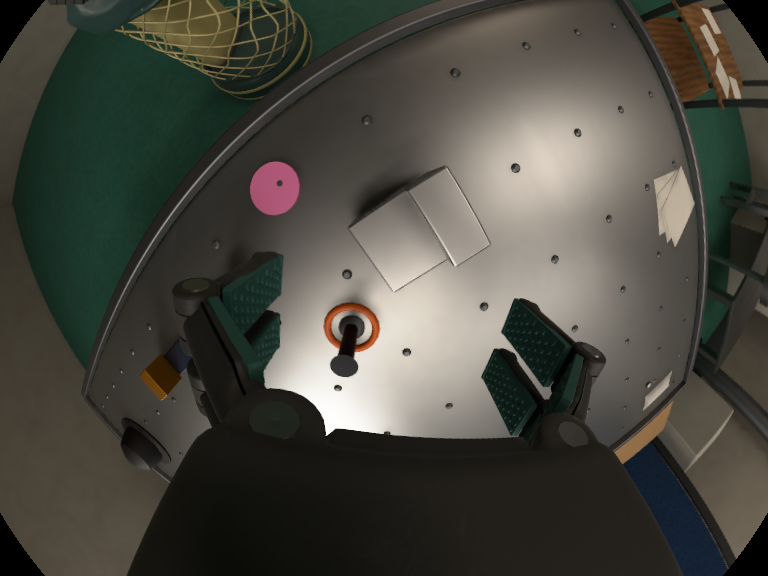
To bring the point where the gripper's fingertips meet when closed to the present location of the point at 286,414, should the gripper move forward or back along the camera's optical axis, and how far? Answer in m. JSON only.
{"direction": "back", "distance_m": 0.092}

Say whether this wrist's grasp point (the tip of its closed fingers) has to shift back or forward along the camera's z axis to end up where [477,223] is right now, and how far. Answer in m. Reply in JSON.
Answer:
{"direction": "forward", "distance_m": 0.244}

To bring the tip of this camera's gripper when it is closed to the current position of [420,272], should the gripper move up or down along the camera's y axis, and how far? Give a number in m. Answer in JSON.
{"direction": "up", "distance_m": 0.044}

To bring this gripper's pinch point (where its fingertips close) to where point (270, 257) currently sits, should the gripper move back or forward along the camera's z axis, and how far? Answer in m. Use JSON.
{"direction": "back", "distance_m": 0.023}

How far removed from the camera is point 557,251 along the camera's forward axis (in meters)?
0.538

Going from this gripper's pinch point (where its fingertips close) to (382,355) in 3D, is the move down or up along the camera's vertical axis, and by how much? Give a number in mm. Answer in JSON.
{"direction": "down", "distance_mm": 144}

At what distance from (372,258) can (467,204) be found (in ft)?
0.577

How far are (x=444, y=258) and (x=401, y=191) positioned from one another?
13.2 centimetres

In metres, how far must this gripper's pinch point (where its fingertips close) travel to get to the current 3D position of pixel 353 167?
0.435

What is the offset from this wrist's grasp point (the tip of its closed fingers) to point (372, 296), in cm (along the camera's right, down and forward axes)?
(-3.0, 0.0, 44.6)

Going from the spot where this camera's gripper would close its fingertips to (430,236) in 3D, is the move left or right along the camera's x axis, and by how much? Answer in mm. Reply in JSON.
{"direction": "right", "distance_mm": 71}

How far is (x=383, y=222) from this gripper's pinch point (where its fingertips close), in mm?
317

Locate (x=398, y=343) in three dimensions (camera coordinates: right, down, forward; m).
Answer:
(0.034, 0.130, 0.617)

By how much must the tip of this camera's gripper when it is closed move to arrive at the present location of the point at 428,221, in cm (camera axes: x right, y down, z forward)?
(5.9, -11.3, 24.4)

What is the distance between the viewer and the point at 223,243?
1.725 ft

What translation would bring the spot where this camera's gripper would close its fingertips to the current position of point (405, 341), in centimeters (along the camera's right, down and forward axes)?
(4.5, 10.7, 48.7)

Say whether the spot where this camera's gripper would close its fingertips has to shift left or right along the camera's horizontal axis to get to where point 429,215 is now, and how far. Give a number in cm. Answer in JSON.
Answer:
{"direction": "right", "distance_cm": 6.0}

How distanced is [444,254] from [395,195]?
0.417ft

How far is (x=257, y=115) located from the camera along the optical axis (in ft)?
1.302

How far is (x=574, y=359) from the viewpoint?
73mm
